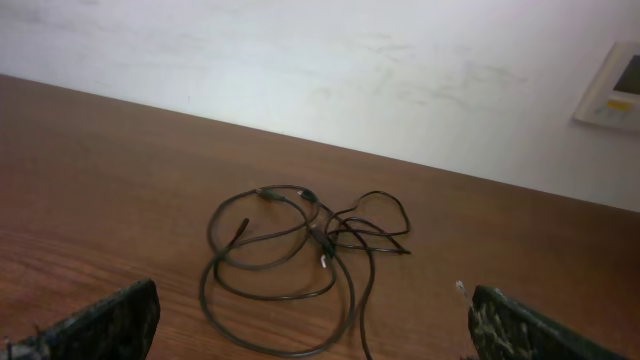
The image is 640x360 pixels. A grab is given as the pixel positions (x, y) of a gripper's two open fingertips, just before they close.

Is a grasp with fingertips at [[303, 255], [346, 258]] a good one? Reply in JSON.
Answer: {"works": true}

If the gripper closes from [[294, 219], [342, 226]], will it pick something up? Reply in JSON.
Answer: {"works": false, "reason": "off_balance"}

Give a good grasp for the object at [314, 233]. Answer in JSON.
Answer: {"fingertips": [[296, 249], [349, 255]]}

